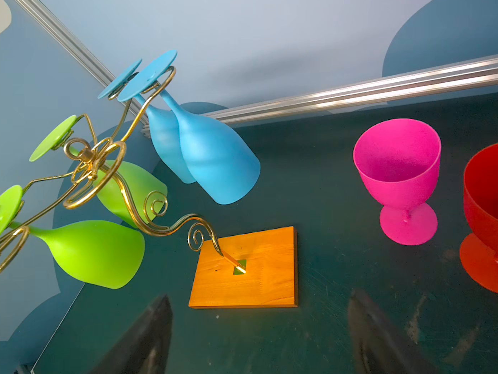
Is the pink goblet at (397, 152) to the gripper's left or to its right? -> Right, that's it.
how far till the fingertips are even with the pink goblet
Report lengths in m. -> Around 0.217 metres to go.
